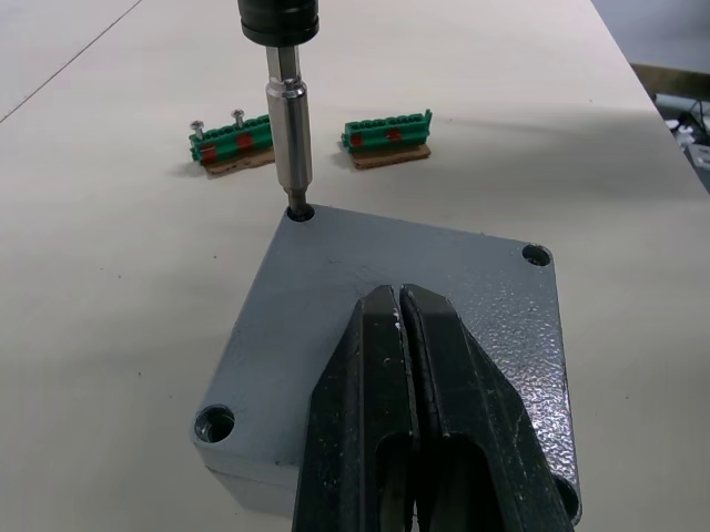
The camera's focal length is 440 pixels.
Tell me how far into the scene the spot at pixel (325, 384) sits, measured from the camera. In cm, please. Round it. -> 7
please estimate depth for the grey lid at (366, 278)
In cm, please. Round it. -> 11
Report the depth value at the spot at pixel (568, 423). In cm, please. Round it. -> 9
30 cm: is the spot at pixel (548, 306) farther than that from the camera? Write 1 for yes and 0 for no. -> 0
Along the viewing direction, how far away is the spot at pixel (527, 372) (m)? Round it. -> 0.09
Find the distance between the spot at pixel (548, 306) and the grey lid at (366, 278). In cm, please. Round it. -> 5
